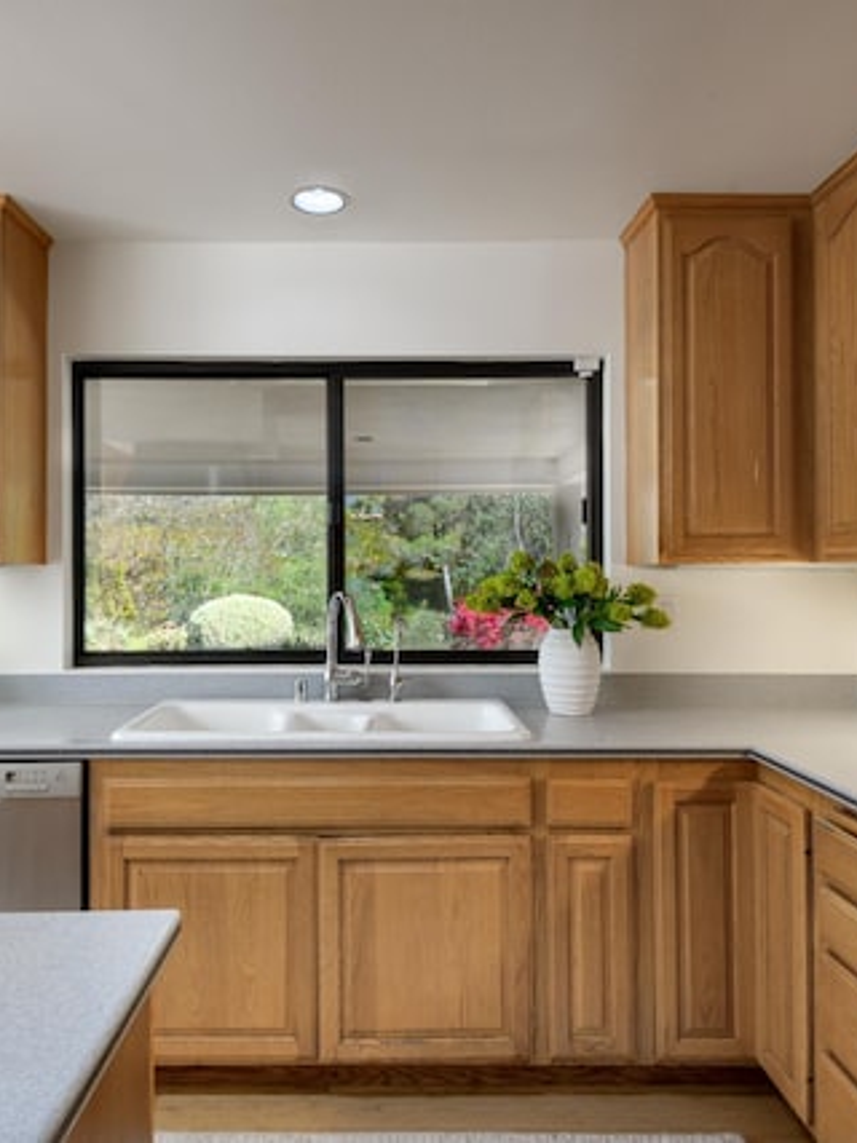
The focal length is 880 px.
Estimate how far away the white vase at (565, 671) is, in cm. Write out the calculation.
Edge pixels: (569, 629), (569, 717)
Actual span: about 25.1 cm
Span in the image = 717 - 629 = 88 px
Depth = focal length * actual span / span in the image = 880 * 25.1 / 88 = 251.0 cm
